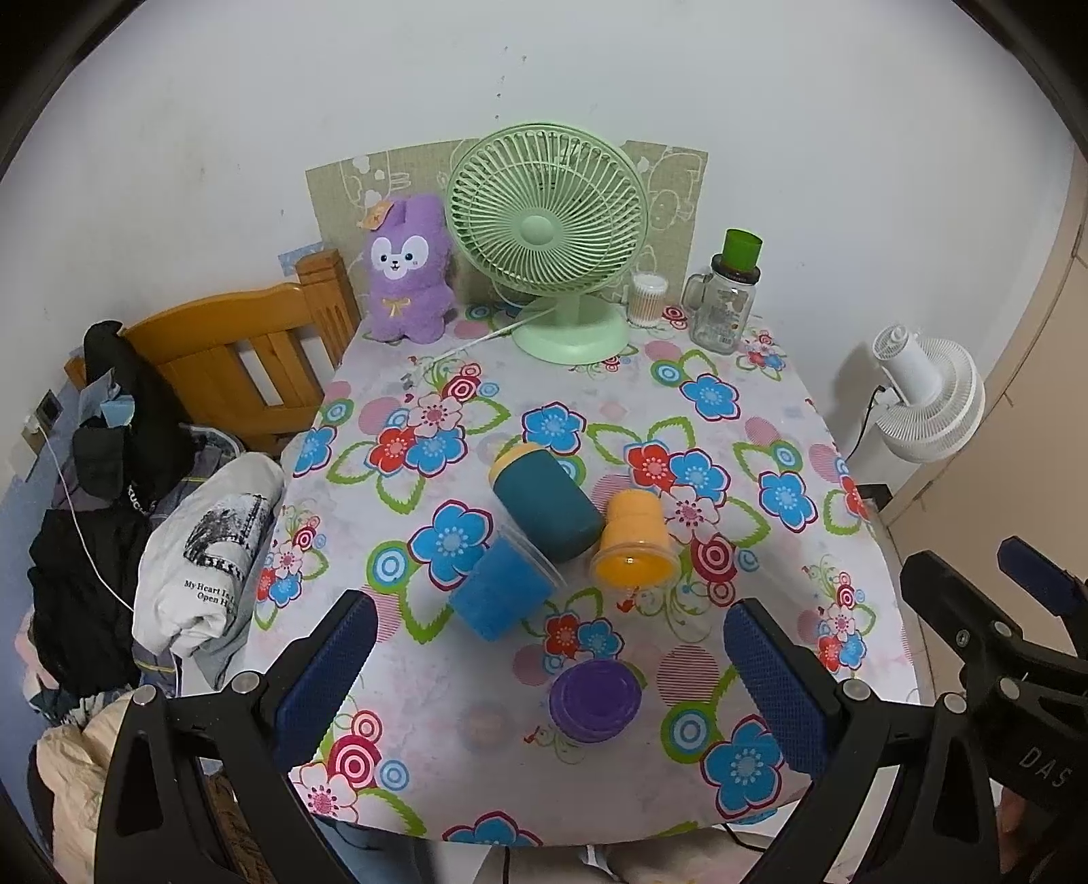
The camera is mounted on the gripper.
- What width must the gripper clear to close on the orange cup?
- 2.4 inches
- I'd like the real length of the orange cup, please.
- 3.5 inches
- Which has the larger distance to the camera, the green desk fan or the green lid?
- the green lid
